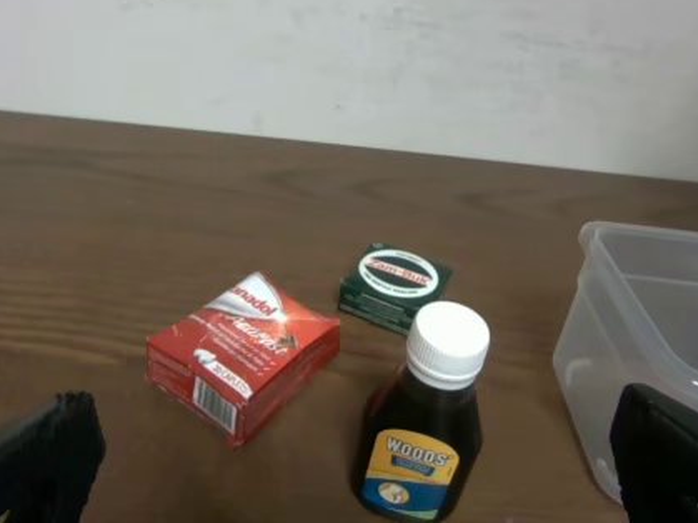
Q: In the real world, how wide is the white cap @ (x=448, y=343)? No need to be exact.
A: about 3 cm
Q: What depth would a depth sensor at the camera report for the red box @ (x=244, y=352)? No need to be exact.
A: about 28 cm
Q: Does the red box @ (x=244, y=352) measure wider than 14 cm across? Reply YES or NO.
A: NO
